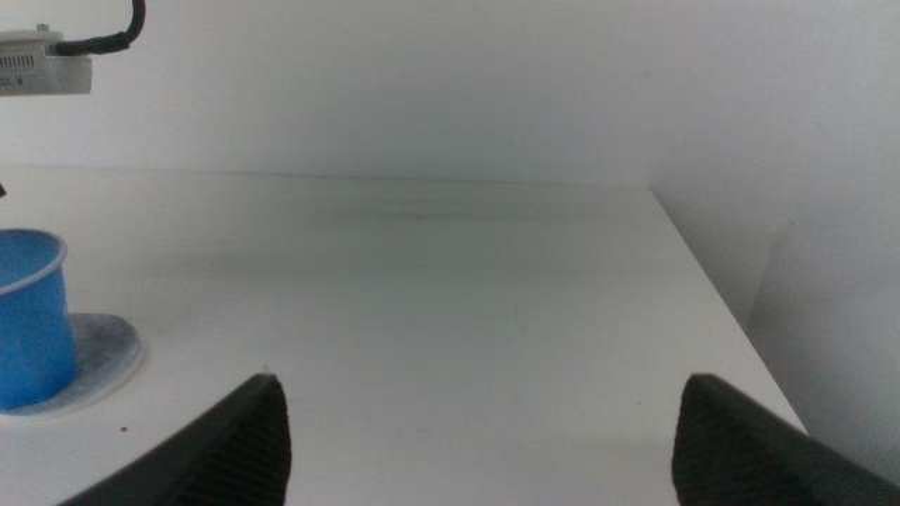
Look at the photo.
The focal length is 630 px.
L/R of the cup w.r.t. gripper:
left
